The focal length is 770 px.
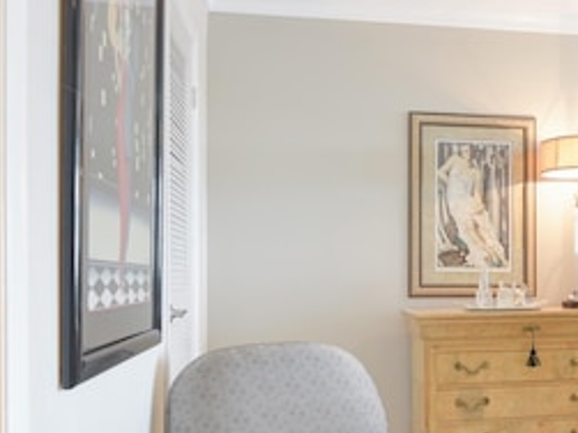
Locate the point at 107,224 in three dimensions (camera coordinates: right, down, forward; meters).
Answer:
(-0.39, 0.02, 1.90)

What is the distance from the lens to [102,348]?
1.83 meters

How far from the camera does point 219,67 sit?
4.20m

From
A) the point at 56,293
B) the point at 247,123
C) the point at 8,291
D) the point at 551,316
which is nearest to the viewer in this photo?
the point at 8,291

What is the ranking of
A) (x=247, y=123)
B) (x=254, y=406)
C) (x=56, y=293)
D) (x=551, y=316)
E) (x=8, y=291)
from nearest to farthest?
1. (x=8, y=291)
2. (x=56, y=293)
3. (x=254, y=406)
4. (x=551, y=316)
5. (x=247, y=123)

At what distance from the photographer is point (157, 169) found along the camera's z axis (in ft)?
8.30

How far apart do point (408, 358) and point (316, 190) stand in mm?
1015

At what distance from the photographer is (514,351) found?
3.56 meters

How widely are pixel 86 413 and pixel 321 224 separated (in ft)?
8.04

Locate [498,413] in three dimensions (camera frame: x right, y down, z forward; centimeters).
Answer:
(100, 95, 354)

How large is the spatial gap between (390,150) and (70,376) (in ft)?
9.21

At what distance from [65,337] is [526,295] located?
2984 millimetres

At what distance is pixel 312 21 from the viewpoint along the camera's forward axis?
13.8 feet

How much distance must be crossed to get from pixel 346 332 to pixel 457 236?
0.79 meters

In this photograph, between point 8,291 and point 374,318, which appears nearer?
point 8,291

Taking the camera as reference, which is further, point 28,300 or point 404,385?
point 404,385

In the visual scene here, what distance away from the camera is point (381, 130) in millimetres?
4168

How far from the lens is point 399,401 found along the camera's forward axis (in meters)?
4.06

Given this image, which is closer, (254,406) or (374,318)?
(254,406)

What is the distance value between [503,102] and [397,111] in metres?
0.59

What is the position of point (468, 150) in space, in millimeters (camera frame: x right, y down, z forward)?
(978, -360, 4136)

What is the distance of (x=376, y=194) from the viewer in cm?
414

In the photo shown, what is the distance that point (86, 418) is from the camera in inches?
70.3
